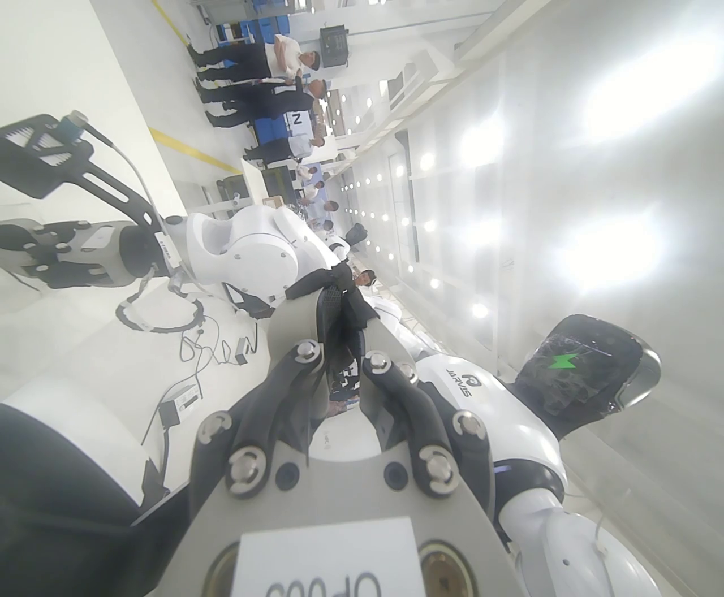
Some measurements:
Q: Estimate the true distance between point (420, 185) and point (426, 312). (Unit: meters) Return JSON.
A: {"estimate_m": 3.27}
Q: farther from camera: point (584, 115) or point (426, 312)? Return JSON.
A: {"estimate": "point (426, 312)"}
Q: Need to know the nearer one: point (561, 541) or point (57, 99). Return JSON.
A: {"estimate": "point (561, 541)"}
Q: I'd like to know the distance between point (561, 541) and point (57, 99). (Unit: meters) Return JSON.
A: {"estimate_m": 0.95}
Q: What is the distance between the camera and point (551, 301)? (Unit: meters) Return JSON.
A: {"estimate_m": 4.04}
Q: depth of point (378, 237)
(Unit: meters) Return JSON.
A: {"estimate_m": 7.82}
